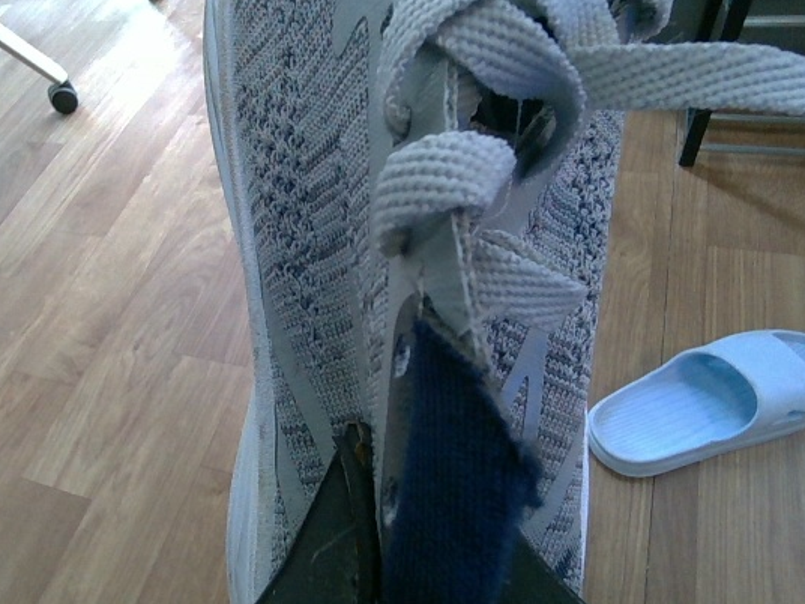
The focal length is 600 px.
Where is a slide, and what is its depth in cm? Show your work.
Location: (699, 416)
Endpoints: (688, 349), (720, 454)
Apparent span = √((720 - 688)² + (454 - 349)²) = 110 px
Real span ≈ 10.8 cm
Depth = focal length × real span / apparent span = 600 × 10.8 / 110 = 58.9 cm
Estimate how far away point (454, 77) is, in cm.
6.5
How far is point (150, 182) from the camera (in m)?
1.042
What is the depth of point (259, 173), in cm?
11.3
